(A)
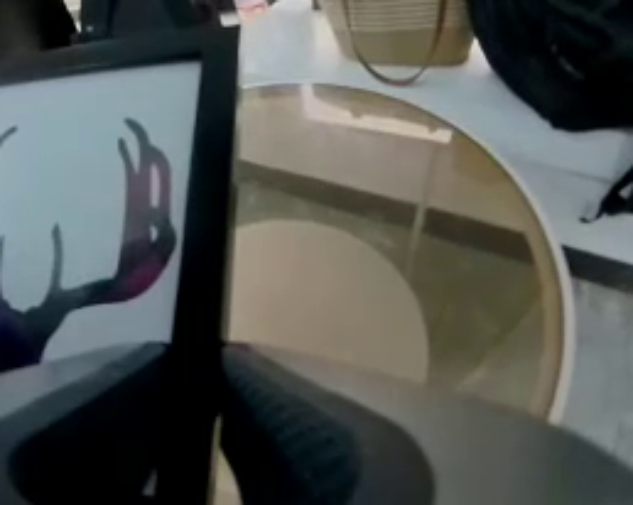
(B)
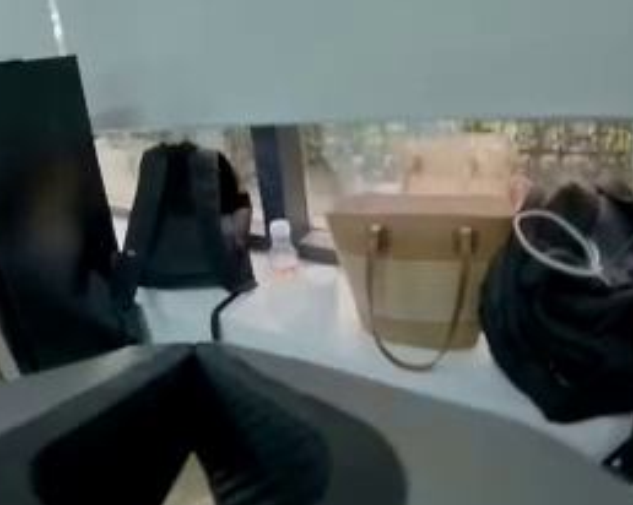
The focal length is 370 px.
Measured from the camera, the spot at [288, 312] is 83 cm away.
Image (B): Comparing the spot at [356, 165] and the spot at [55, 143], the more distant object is the spot at [356, 165].
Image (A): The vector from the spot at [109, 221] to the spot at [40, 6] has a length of 88 cm.
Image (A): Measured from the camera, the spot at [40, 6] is 56 cm away.
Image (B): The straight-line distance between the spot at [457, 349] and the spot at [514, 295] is 27 cm.
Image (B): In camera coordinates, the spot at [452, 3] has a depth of 54 cm.
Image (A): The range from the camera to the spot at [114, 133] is 12 cm.
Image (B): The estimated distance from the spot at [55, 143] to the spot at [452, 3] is 89 cm.
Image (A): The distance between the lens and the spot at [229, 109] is 12 cm.
